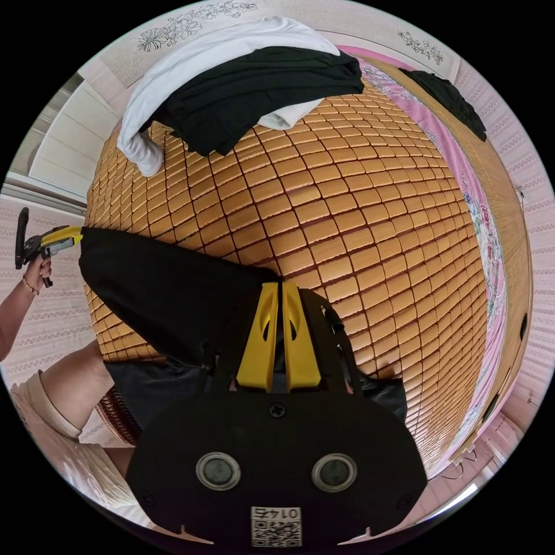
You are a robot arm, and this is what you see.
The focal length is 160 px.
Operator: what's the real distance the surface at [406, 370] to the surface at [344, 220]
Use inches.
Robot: 9.0 inches
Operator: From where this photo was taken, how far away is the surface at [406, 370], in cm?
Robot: 17.1 centimeters
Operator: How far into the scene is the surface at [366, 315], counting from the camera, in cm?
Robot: 17.4 centimeters
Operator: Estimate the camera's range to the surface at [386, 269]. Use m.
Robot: 0.168 meters
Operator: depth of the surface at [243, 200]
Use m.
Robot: 0.175 meters
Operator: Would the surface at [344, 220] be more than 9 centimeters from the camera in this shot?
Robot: yes
